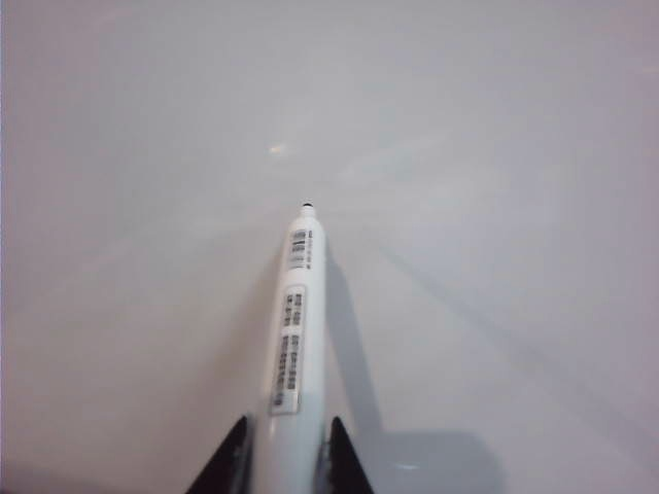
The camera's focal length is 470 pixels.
Operator: Determine whether point <2, 330> is positioned at a distance of less than 8 inches from the camera. Yes or no?
Robot: No.
